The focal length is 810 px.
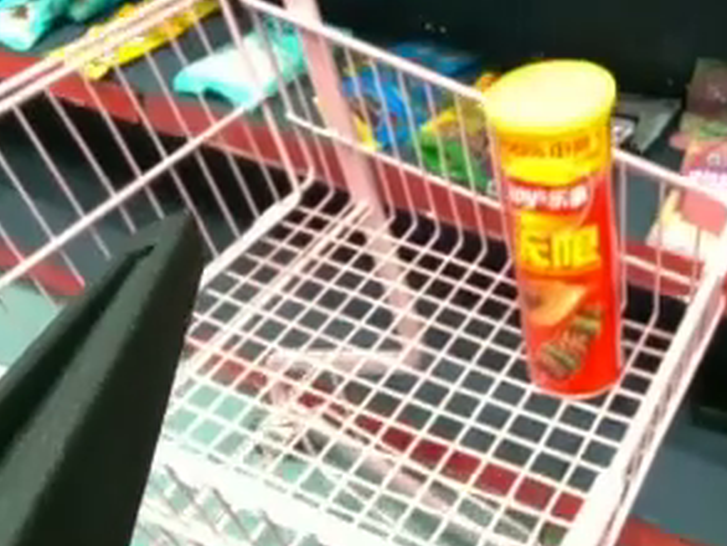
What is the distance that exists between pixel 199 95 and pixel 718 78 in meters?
0.608

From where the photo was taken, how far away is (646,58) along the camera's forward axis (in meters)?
0.937

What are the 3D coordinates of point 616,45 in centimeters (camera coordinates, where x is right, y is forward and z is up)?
(30.7, 94.8, 27.3)

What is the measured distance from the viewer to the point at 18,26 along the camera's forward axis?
1.196m

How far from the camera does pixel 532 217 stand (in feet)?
1.440

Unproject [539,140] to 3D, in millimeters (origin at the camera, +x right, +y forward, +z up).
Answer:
(91, 406, 67)

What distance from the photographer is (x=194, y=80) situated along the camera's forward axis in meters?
0.996

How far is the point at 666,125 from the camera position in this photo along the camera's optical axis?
87.5 cm

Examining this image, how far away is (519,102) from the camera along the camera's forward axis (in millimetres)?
422

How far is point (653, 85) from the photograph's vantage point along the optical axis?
0.953 m

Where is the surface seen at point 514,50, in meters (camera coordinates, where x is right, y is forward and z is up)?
(0.197, 1.026, 0.284)

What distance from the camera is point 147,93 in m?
1.037

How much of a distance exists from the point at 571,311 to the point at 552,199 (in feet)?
0.268

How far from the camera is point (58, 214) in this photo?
1.506 metres
